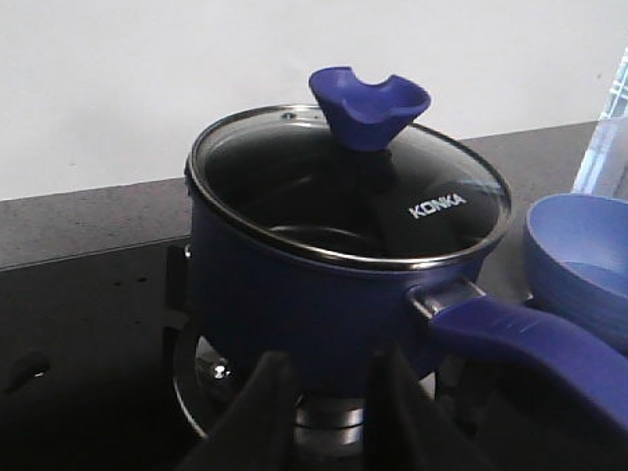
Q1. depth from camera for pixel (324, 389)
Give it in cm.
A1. 32.4 cm

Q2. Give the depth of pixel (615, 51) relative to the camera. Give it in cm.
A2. 84.3 cm

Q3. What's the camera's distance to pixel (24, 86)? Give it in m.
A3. 0.501 m

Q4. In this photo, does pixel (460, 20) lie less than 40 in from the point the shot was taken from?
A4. Yes

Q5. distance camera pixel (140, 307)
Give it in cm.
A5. 45.8 cm

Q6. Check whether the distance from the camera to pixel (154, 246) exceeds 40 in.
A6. No

